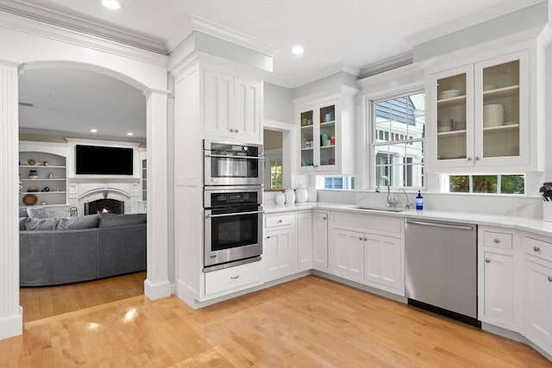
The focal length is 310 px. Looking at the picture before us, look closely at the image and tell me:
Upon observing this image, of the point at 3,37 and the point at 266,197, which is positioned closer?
the point at 3,37

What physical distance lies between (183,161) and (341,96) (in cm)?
219

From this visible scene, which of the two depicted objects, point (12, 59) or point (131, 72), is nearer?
point (12, 59)

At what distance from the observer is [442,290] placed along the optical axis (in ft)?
9.23

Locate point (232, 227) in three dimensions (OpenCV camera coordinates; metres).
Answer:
(-0.46, 0.45, 3.23)

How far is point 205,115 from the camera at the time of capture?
3023mm

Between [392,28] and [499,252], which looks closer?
[499,252]

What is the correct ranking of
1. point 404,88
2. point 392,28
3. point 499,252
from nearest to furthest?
point 499,252 < point 392,28 < point 404,88

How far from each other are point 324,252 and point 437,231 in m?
1.45

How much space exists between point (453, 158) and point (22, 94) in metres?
6.32

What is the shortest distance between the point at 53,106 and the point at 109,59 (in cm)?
369

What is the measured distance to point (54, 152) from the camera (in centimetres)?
808

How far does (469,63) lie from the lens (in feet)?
9.46

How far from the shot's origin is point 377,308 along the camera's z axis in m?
3.06

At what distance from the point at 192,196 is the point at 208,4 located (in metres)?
1.75

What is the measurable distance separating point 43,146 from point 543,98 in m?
9.82

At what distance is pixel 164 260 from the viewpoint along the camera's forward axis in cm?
340

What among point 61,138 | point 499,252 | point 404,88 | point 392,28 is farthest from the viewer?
point 61,138

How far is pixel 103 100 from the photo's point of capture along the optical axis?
5289mm

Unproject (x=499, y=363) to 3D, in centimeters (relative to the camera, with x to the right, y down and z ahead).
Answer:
(156, 125, 214)

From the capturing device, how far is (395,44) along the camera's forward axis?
134 inches

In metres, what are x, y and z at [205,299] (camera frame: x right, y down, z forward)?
(-0.69, 1.14, 3.02)

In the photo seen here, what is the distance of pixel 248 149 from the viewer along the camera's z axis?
10.9 feet
